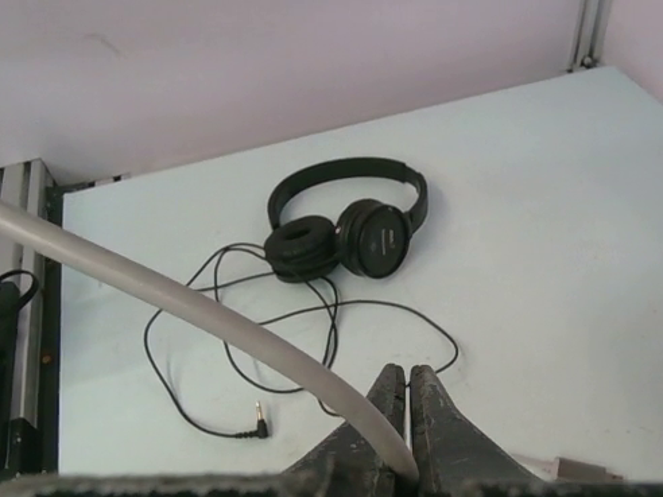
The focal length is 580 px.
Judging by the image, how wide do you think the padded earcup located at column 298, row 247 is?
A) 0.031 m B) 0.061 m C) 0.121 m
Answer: B
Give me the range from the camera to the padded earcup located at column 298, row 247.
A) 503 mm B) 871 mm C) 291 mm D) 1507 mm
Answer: A
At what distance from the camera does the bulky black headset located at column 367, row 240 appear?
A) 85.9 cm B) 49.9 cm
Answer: B
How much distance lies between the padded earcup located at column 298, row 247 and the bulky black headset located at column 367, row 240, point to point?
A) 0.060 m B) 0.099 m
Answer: A
